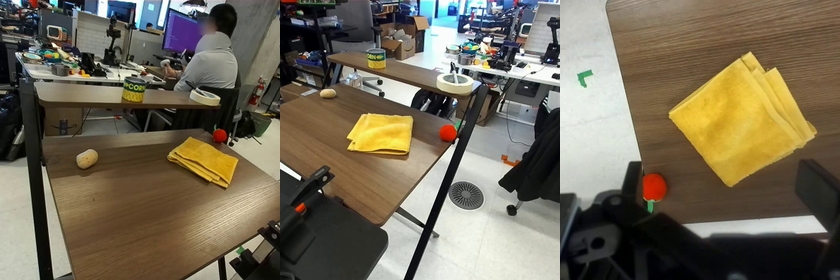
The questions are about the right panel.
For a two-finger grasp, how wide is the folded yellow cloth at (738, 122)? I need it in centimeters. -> roughly 18.8 centimeters
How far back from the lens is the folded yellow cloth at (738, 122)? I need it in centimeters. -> I'd estimate 49.5 centimeters.
